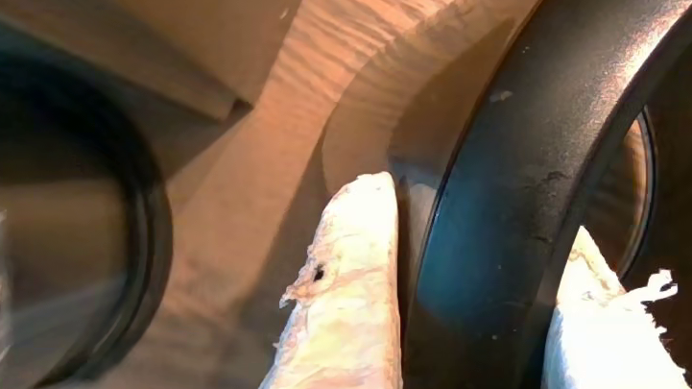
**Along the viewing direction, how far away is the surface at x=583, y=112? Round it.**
10 centimetres

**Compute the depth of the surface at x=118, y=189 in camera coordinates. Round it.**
42 centimetres

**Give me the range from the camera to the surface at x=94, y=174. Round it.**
40 centimetres

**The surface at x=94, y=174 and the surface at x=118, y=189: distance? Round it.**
2 centimetres

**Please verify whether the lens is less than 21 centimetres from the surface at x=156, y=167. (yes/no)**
No

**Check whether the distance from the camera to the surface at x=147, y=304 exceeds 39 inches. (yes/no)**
No

